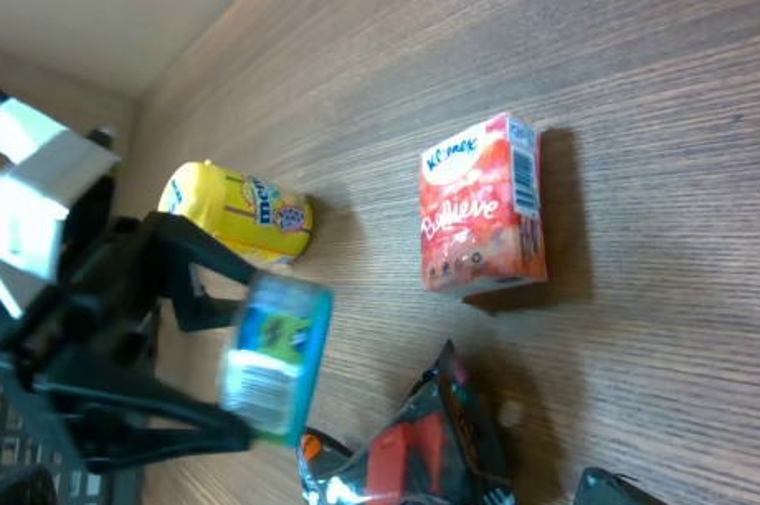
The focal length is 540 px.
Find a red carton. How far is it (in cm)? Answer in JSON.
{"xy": [479, 197], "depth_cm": 22.8}
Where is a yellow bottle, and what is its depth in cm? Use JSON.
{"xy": [256, 217], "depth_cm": 36.4}
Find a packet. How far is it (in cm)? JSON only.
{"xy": [428, 471], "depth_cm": 24.6}
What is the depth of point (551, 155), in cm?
23.9
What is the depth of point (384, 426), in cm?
30.1
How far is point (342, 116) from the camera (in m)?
0.39
